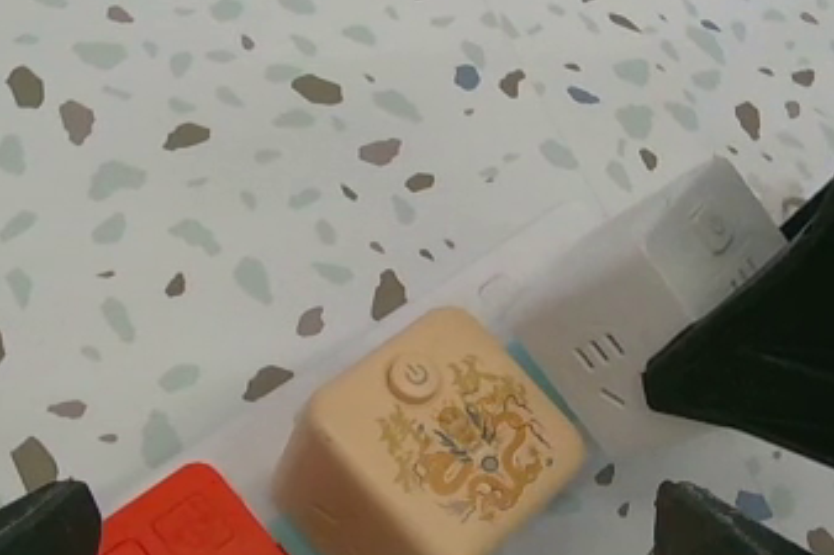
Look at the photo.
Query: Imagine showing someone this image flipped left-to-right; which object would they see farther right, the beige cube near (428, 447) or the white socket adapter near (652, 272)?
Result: The beige cube
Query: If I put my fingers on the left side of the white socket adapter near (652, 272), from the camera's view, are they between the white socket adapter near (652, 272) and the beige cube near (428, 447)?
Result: Yes
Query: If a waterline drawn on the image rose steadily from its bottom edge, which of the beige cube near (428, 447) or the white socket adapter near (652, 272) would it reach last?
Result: The white socket adapter
